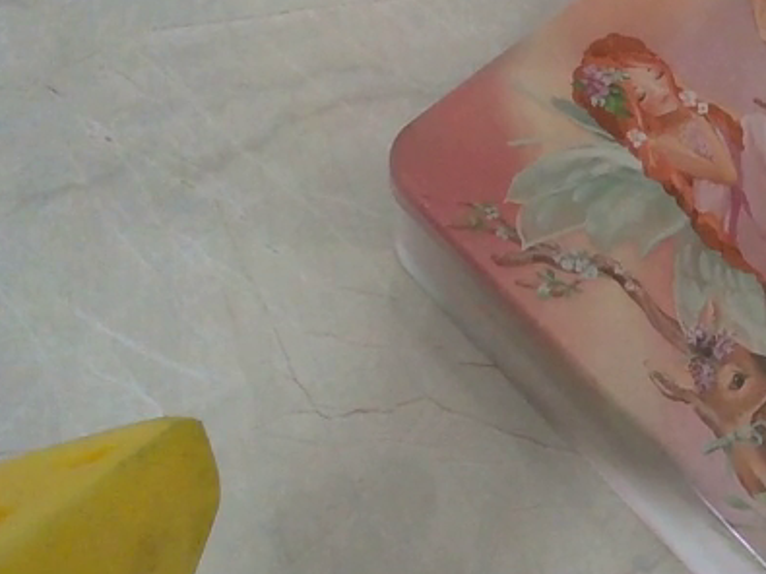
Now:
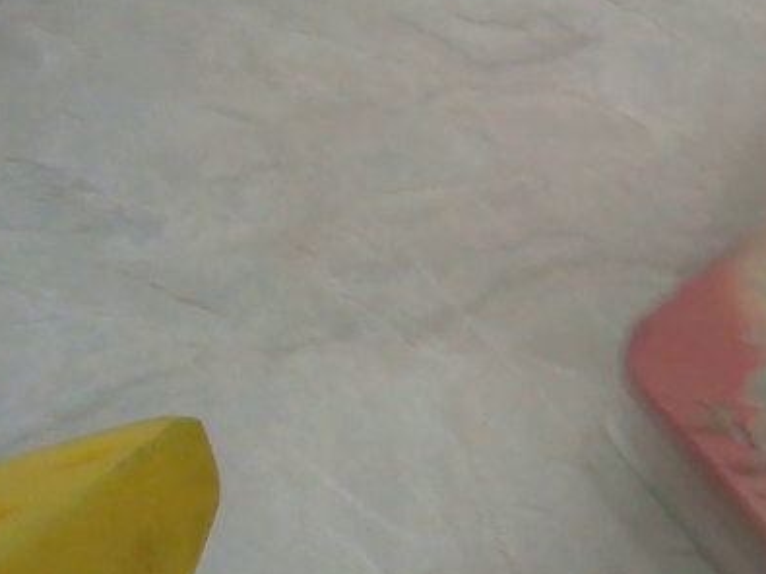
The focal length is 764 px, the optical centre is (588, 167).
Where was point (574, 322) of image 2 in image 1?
[365, 157]
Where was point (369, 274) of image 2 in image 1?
[135, 115]
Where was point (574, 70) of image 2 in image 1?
out of view
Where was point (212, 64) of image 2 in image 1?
out of view
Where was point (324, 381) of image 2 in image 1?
[88, 226]
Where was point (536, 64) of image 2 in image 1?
out of view
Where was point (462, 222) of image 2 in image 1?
[241, 59]
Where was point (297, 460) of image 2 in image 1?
[61, 307]
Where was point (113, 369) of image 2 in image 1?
out of view
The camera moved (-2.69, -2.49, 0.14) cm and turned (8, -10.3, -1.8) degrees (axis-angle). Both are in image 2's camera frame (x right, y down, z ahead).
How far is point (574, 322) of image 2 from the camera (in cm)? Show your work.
Same point in image 1: (365, 157)
Lens distortion: small
Without the rotation = (365, 157) rotated by (-8, 10.3, 1.8) degrees = (506, 258)
Parallax in x = 506 − 574 = -68 px
Pixels from centre = 506 − 588 = -82 px
Depth = (focal length × move right − pixels from centre × move ahead) ÷ parallax = (764 × (-2.69) − (-82) × 0.14) ÷ (-68) = (-2055.16 − (-11.48)) ÷ (-68) = -2043.68 ÷ (-68) = 30.1 cm
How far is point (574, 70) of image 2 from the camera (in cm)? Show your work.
Same point in image 1: out of view, so can't triangulate
Estimated depth ≈ 35.9 cm
